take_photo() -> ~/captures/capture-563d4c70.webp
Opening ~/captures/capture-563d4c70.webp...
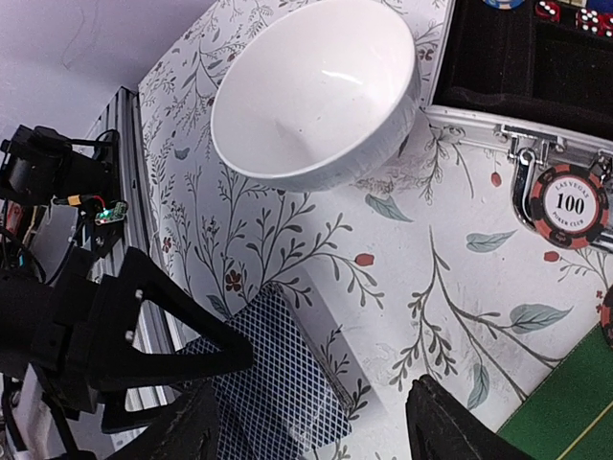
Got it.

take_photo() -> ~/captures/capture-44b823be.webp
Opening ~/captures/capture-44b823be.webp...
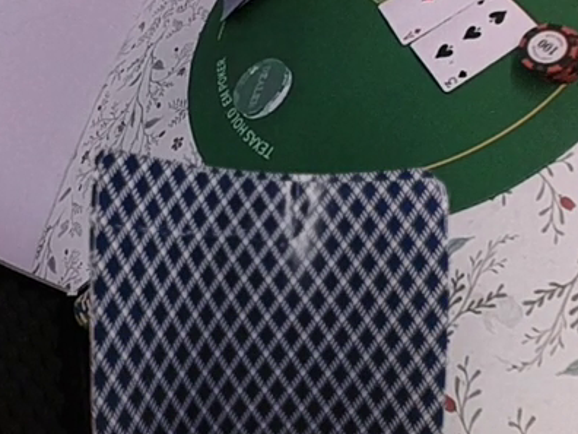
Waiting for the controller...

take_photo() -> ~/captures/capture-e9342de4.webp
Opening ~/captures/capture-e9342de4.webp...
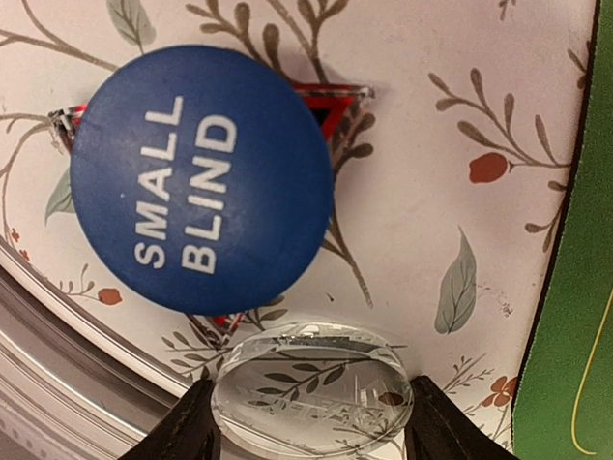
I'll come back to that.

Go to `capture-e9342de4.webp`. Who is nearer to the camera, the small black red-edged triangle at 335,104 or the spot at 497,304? Of the spot at 497,304 and the small black red-edged triangle at 335,104, the one nearer the lens is the small black red-edged triangle at 335,104.
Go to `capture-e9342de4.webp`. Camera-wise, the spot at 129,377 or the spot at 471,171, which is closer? In the depth comparison of the spot at 129,377 and the spot at 471,171, the closer one is the spot at 471,171.
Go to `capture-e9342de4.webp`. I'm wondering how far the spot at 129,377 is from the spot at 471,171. The spot at 129,377 lies at a distance from the spot at 471,171 of about 142mm.
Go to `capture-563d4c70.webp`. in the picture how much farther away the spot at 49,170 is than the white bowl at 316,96 The front-to-back separation from the white bowl at 316,96 back to the spot at 49,170 is 70mm.
